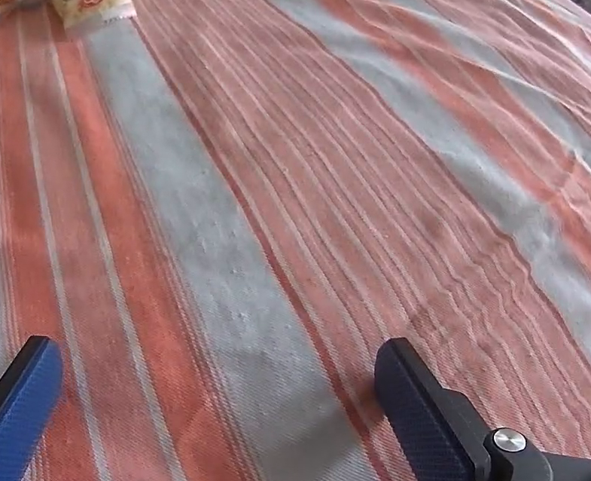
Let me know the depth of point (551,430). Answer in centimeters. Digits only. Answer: 11.6
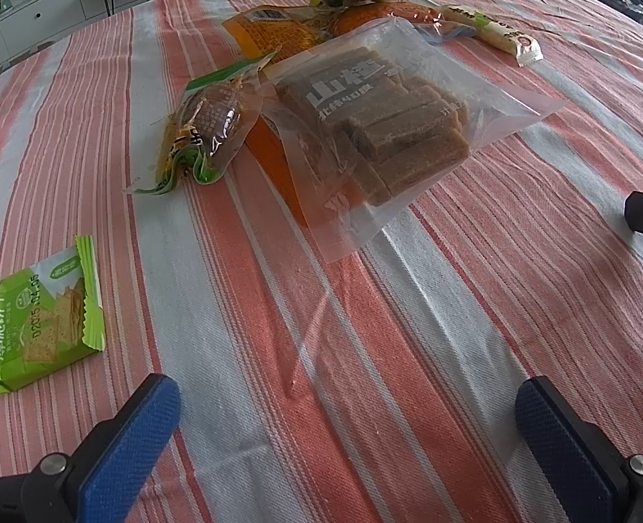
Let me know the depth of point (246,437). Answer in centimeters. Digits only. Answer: 10.4
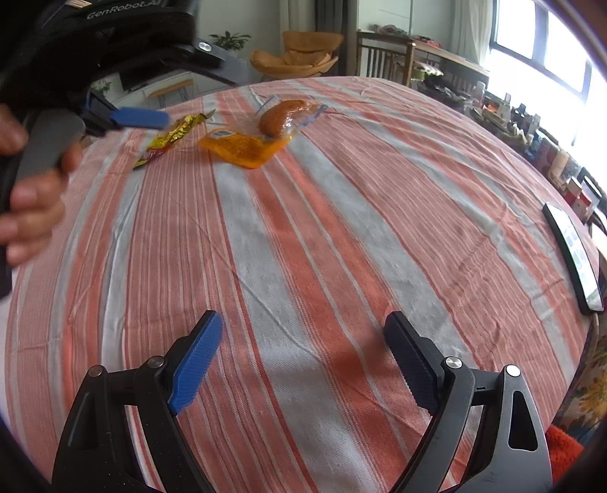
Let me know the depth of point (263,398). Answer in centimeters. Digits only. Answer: 9.5
